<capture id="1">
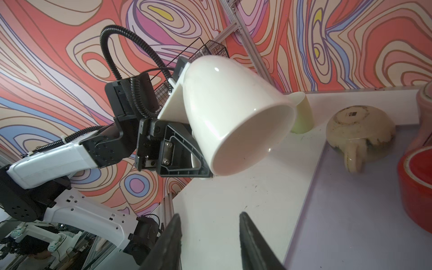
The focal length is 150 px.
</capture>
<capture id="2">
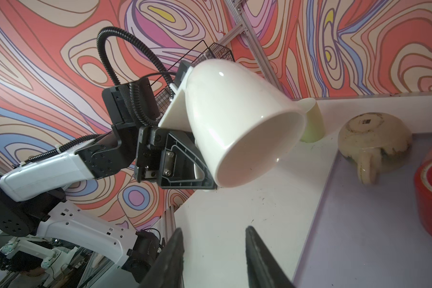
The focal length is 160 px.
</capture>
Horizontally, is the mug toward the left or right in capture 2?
Right

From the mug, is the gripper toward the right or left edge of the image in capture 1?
Left

